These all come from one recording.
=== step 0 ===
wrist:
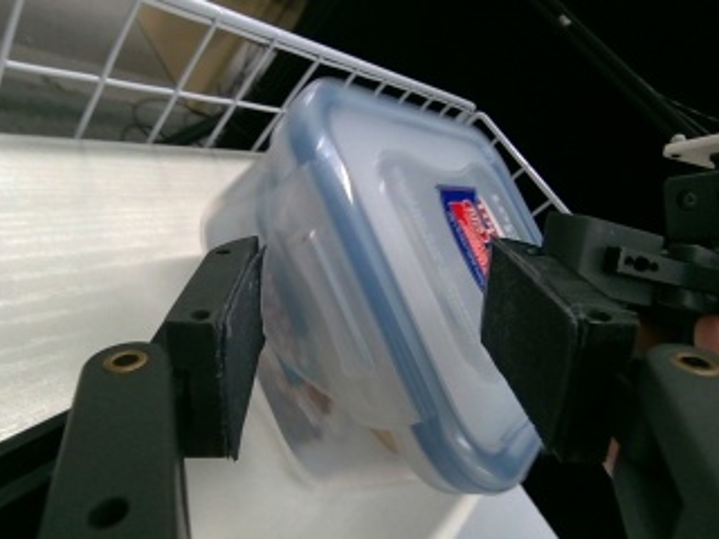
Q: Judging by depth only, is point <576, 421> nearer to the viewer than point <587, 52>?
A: yes
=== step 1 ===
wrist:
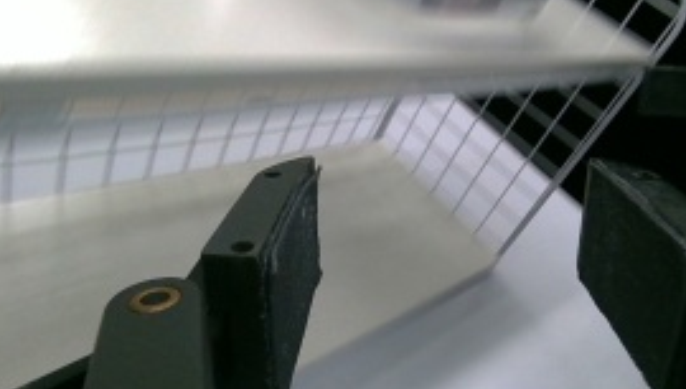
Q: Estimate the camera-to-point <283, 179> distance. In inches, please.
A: around 3.8 inches
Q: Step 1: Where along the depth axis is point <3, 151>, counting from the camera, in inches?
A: around 13.6 inches
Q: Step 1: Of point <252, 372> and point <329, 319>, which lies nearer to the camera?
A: point <252, 372>
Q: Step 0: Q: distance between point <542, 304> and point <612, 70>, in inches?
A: around 31.0 inches
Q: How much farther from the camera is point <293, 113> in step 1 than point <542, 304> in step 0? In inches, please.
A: 16.0 inches
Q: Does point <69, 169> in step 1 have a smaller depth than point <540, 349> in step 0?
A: no
